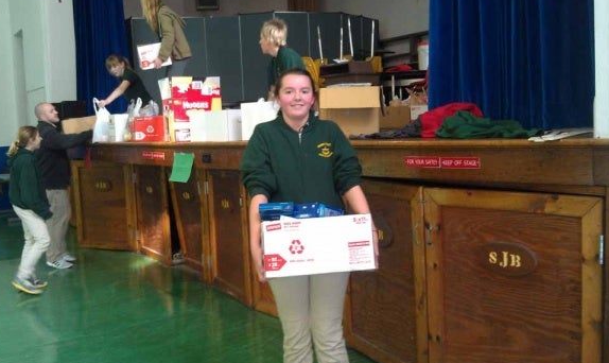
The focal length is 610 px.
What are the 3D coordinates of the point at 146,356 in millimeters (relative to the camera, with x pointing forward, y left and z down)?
(2916, 747, 828)

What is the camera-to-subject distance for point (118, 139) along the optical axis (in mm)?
4829

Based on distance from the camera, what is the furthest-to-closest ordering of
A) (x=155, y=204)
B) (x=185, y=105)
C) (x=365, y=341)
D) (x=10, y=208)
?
(x=10, y=208), (x=155, y=204), (x=185, y=105), (x=365, y=341)

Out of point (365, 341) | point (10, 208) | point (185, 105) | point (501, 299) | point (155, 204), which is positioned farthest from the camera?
point (10, 208)

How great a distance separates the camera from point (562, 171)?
1808 mm

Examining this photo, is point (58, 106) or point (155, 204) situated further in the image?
point (58, 106)

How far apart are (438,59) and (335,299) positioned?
56.5 inches

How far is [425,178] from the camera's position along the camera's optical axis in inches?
88.0

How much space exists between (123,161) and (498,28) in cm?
305

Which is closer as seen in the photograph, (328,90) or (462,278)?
(462,278)

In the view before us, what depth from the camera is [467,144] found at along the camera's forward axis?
2.03 metres

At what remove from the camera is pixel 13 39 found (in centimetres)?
825

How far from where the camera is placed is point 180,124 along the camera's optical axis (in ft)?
13.2

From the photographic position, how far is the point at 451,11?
2.88 meters

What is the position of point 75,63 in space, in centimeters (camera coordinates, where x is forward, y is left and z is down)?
(724, 270, -140)

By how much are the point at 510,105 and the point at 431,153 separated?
706mm

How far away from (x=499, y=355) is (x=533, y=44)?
4.24 ft

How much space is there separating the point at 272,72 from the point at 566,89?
1.94 metres

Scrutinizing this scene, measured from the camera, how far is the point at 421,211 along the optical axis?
7.42 feet

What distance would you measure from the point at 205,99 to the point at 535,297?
2.72 metres

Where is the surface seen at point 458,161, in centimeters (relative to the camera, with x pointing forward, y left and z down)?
(208, -52, -7)

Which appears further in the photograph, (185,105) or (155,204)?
(155,204)

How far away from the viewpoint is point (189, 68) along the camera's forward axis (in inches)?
341
